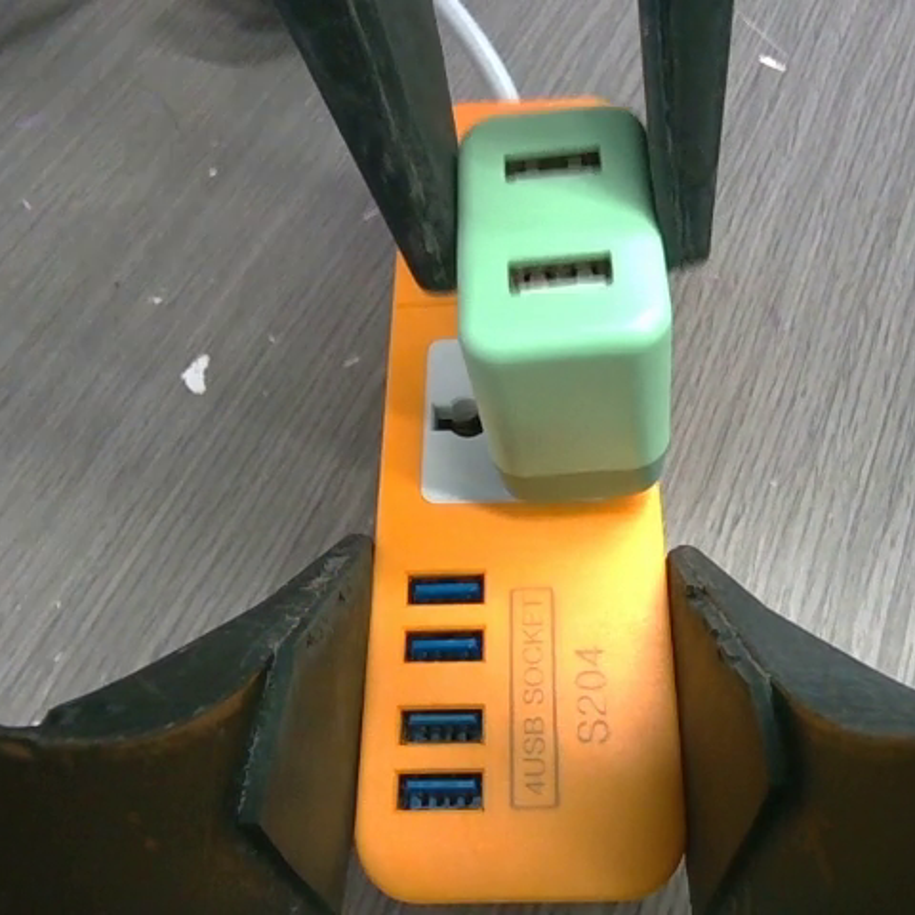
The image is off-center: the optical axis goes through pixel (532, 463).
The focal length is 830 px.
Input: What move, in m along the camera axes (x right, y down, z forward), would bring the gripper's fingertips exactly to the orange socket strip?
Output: (0.000, 0.024, -0.027)
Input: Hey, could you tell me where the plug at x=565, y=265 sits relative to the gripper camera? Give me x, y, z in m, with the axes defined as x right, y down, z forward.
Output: (0.004, -0.024, 0.101)
